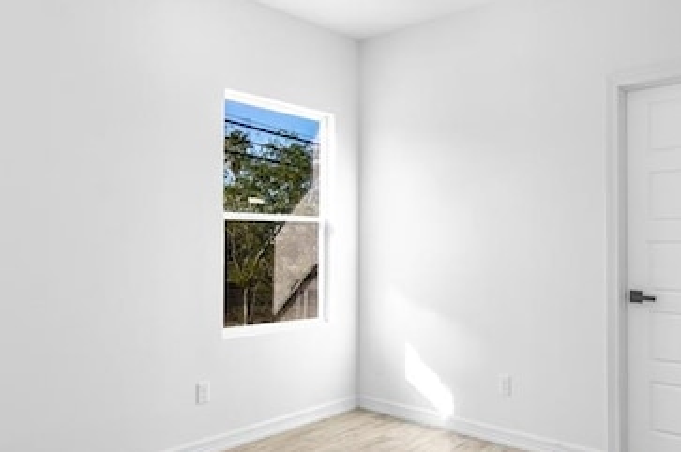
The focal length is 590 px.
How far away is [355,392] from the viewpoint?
4.64m

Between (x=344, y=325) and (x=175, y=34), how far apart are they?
7.60 feet

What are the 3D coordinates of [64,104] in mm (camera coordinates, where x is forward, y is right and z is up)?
(3210, -1378, 612)

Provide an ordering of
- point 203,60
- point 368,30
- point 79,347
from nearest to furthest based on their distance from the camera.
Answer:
1. point 79,347
2. point 203,60
3. point 368,30

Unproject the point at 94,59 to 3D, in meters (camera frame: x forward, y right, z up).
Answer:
(3.32, -1.27, 0.87)

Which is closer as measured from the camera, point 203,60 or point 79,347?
point 79,347

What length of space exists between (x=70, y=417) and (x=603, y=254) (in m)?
2.98

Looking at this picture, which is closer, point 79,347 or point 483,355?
point 79,347

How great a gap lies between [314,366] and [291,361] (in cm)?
22

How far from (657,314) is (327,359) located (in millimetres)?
2323

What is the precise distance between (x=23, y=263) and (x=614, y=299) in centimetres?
307

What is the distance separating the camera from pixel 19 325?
9.90 ft

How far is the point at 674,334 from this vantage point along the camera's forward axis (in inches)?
120

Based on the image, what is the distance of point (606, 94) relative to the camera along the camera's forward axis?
10.8 ft

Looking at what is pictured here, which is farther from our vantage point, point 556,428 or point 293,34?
point 293,34

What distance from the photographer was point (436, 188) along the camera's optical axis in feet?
13.7

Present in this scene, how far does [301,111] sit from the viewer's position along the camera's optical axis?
4.40m

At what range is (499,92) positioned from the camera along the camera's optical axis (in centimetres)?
380

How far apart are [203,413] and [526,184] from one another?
244 centimetres

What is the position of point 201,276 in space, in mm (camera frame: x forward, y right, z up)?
(3740, -832, -314)

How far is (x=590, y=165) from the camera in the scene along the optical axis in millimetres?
3342

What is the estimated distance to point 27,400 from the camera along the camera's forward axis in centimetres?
303

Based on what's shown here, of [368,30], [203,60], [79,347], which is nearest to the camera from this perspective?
[79,347]
